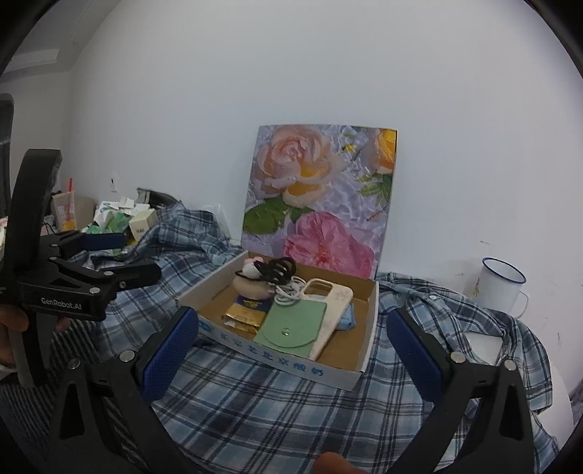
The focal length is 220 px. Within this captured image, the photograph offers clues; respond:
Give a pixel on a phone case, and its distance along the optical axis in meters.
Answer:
(332,303), 0.288 meters

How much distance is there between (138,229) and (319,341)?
481 mm

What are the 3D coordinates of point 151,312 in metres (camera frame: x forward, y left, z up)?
(0.283, 0.213, -0.105)

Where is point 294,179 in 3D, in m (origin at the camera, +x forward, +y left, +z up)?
(0.433, -0.008, 0.126)

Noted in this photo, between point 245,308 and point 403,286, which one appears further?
point 403,286

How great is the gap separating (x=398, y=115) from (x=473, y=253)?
33.1 centimetres

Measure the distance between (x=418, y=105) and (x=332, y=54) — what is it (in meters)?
0.214

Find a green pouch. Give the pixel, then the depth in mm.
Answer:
(292, 325), 255 mm

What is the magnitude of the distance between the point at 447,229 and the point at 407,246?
9.6 cm

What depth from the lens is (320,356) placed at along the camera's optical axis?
24.3 cm

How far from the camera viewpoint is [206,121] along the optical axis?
20.44 inches

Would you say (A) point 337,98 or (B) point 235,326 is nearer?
(B) point 235,326

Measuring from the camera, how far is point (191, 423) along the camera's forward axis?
143mm

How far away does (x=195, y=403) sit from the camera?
0.167 m

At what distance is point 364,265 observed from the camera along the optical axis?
1.277 feet

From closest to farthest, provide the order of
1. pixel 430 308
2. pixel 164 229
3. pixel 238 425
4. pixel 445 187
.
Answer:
pixel 238 425 → pixel 430 308 → pixel 445 187 → pixel 164 229

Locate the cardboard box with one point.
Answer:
(368, 321)

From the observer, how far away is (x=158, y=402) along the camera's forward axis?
153 millimetres

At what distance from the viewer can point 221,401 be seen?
17.5cm

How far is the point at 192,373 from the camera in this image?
7.95 inches
